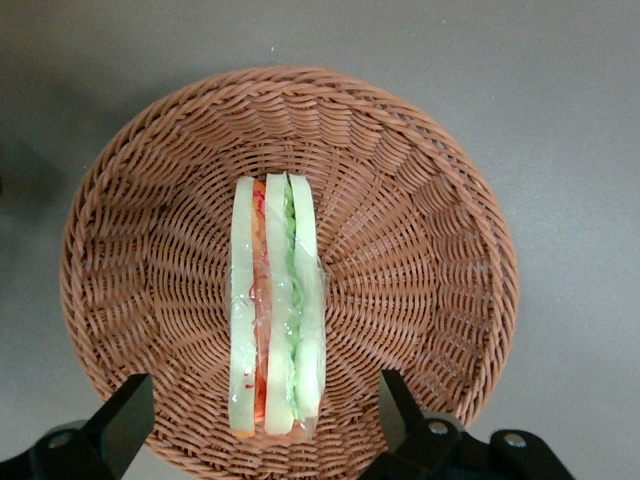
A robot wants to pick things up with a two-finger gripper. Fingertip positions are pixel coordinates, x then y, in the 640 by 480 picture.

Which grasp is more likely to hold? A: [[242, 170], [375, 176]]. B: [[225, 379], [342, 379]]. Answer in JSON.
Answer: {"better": "B", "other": "slips"}

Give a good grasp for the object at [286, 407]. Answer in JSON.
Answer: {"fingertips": [[219, 363], [340, 343]]}

